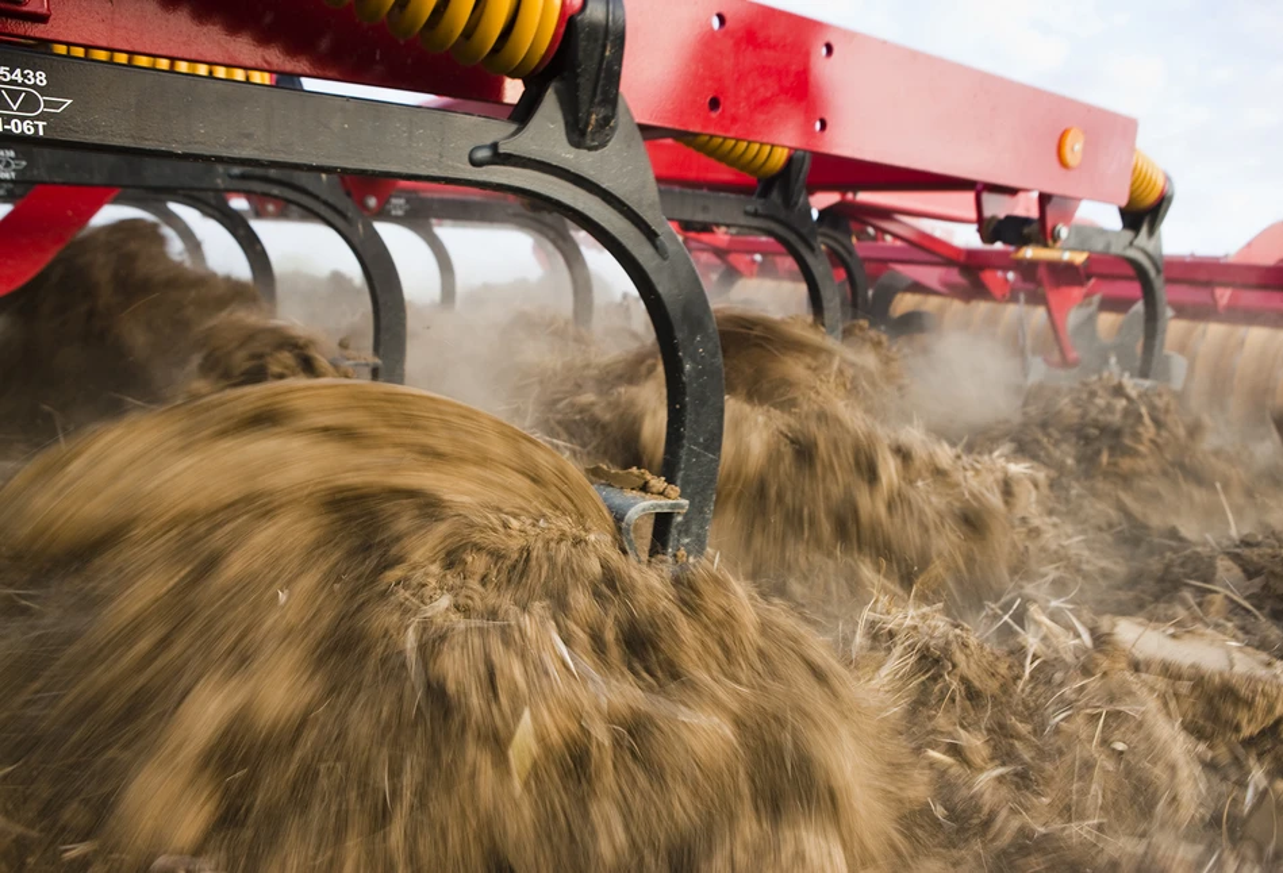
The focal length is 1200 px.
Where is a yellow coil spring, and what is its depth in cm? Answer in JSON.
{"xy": [168, 64], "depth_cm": 194.6}
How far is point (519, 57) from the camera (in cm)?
149.9
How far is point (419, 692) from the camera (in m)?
1.17
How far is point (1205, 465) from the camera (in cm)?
276.8
